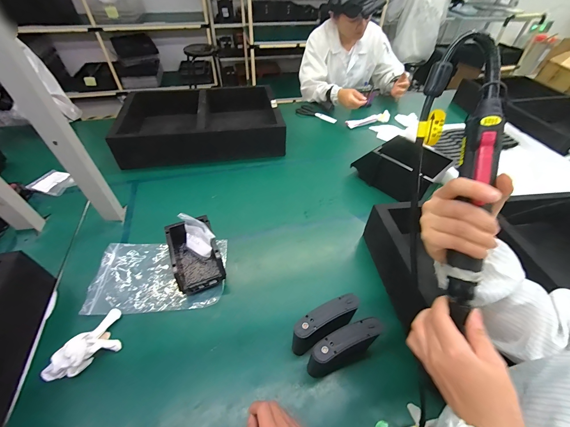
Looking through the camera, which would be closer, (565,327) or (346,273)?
(565,327)

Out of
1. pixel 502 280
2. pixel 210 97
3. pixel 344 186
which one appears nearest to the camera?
pixel 502 280

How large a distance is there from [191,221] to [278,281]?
25.0 cm

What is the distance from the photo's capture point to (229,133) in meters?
0.86

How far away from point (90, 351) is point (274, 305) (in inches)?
13.64

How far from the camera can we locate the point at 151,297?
22.28 inches

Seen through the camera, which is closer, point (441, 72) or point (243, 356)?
point (441, 72)

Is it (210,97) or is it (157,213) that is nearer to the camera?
(157,213)

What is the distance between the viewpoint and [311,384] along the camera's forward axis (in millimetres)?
462

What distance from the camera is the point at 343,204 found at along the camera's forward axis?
79.7 cm

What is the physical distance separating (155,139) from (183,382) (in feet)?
2.29

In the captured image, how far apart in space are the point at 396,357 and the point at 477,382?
28.4cm

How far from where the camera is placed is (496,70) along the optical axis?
0.25 meters

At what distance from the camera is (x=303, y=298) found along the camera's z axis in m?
0.58

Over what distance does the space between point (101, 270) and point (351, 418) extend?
1.964ft

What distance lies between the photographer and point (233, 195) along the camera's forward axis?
798 mm

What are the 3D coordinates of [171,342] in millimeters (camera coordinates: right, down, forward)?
(-224, 254, 506)

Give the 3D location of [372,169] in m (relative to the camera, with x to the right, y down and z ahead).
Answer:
(0.288, -0.145, 0.848)

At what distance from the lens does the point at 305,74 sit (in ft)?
4.22

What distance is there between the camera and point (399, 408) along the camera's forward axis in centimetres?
43.9

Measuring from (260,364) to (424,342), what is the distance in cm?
32.2

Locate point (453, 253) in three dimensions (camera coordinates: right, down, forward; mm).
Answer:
(184, 44, 280)

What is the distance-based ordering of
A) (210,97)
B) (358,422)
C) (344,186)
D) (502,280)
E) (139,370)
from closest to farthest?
(502,280) < (358,422) < (139,370) < (344,186) < (210,97)
